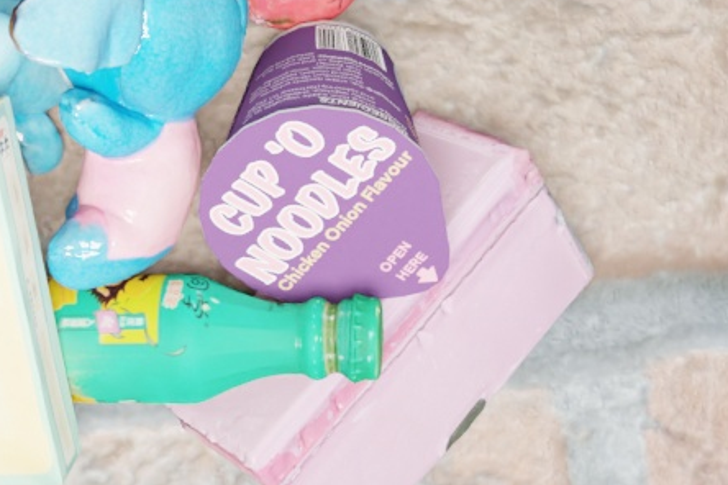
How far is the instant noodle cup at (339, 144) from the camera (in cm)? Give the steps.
Endpoints: (326, 21), (328, 299)
Physical span ≈ 14.8 cm
Span in pixels = √((328 - 326)² + (299 - 21)²) = 278 px
Focal length ≈ 1500 px
Depth = focal length · physical span / span in pixels = 1500 · 14.8 / 278 = 79.9 cm
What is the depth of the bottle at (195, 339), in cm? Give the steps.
Endpoints: (60, 339), (383, 339)
Physical span ≈ 16.8 cm
Span in pixels = 383 - 60 = 323 px
Depth = focal length · physical span / span in pixels = 1500 · 16.8 / 323 = 78.0 cm
